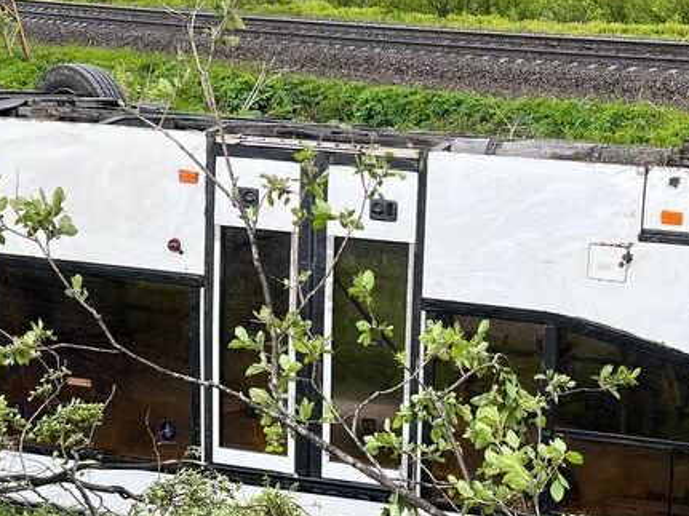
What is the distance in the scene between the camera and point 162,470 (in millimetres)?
8393

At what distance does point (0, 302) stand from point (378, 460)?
7.34 feet

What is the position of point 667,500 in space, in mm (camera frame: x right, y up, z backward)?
(1523, -1154, -7124)

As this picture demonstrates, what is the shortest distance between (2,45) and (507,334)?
20495mm

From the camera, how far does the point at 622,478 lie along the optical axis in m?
7.24

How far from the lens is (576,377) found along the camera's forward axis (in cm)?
728

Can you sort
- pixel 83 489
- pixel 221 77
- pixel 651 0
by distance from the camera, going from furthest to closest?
pixel 651 0 > pixel 221 77 > pixel 83 489

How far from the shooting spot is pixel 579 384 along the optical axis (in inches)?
285

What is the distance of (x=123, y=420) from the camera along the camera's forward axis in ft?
28.0

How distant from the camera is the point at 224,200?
7960mm

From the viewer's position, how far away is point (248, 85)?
20559 mm

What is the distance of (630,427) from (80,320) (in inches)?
124

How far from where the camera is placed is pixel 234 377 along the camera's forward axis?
8.15 m

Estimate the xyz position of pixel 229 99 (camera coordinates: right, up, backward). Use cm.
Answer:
(-142, 200, -2019)

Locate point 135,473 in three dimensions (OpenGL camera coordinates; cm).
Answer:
(-112, -117, -854)

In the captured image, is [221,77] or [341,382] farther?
[221,77]

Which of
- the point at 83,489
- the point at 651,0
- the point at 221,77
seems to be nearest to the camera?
the point at 83,489

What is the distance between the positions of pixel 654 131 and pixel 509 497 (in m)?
11.9

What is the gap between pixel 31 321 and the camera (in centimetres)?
855

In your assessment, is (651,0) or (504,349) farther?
(651,0)

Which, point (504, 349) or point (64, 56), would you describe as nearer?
point (504, 349)

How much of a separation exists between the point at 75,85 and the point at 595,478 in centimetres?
474

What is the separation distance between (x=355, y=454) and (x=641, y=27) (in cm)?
1673
